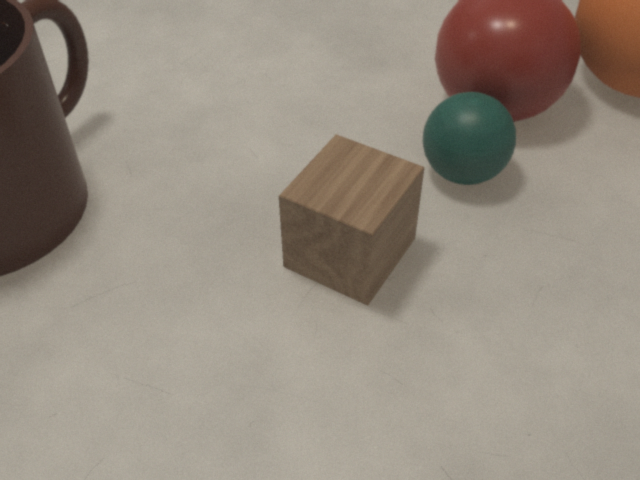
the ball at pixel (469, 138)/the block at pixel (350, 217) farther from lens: The ball.
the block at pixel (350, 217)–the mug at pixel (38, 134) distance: 12.9 centimetres.
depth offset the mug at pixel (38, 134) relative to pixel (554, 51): -4.6 centimetres.
